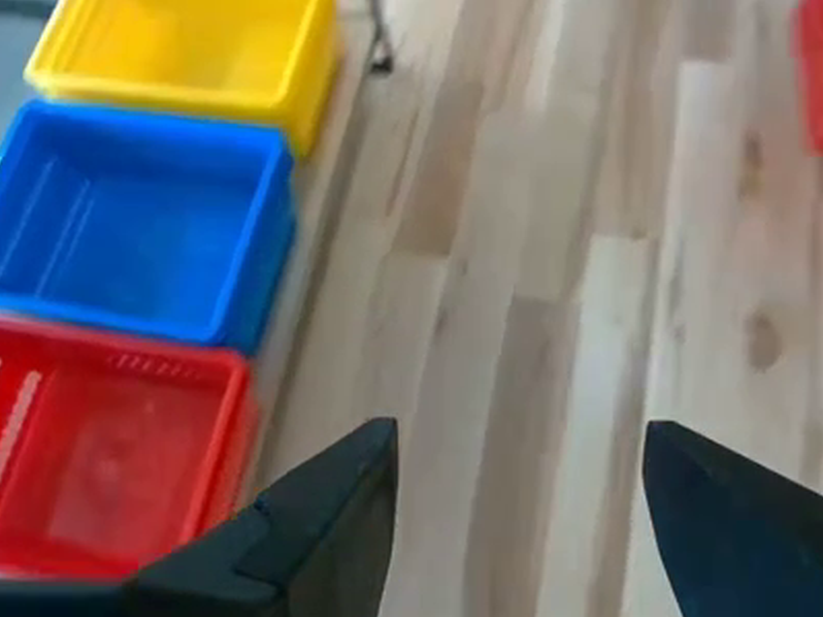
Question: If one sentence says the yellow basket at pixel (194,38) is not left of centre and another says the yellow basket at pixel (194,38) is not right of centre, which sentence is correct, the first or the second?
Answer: The second

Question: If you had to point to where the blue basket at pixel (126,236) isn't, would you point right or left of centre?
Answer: Right

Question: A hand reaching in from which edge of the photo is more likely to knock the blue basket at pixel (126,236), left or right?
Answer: Left

